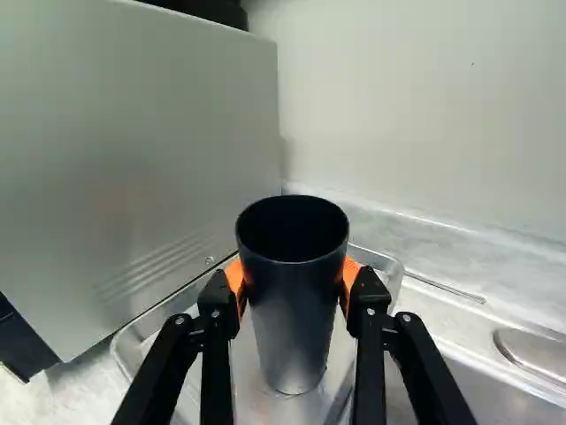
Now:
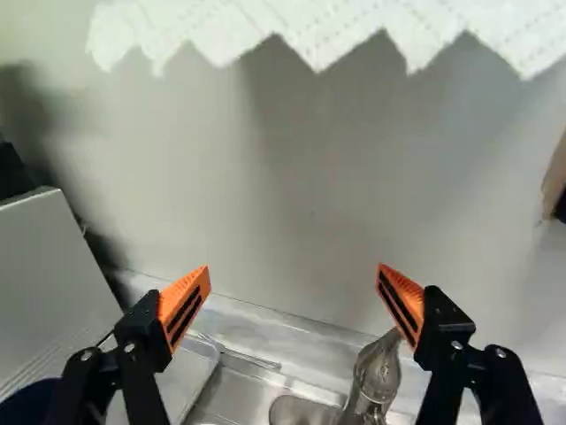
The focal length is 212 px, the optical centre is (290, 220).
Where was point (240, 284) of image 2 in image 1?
[442, 183]
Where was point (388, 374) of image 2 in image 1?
out of view
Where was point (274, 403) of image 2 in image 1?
[499, 332]
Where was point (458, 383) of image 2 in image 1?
on the gripper
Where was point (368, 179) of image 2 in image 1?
out of view
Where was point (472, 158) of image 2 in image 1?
out of view
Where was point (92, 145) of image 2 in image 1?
[298, 8]
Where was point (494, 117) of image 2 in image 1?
out of view
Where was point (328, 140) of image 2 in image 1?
out of view
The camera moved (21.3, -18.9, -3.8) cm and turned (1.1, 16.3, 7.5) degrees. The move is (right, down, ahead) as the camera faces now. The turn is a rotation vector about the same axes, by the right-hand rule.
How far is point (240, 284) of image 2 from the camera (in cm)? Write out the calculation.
In image 1: (442, 183)
Lens distortion: small
Corrected for the turn = (442, 183) rotated by (-1.1, -16.3, -7.5) degrees = (359, 179)
Shift in x = 359 - 240 = 119 px
Pixels from centre = 359 - 290 = 69 px
Depth = (focal length × move right - pixels from centre × move ahead) / shift = (212 × 21.3 - 69 × (-3.8)) / 119 = (4515.6 - (-262.2)) / 119 = 4777.8 / 119 = 40.1 cm
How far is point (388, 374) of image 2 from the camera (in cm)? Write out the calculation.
In image 1: out of view, so can't triangulate
Depth ≈ 21.4 cm
